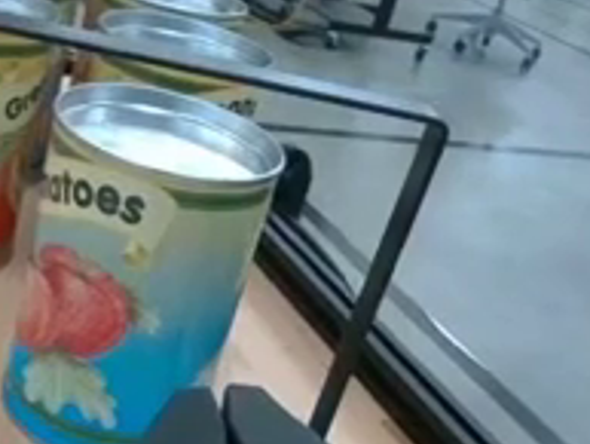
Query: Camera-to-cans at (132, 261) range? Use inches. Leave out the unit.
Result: 10.5
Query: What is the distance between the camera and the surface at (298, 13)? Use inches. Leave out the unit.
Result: 180.1
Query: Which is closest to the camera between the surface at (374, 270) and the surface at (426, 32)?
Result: surface at (374, 270)
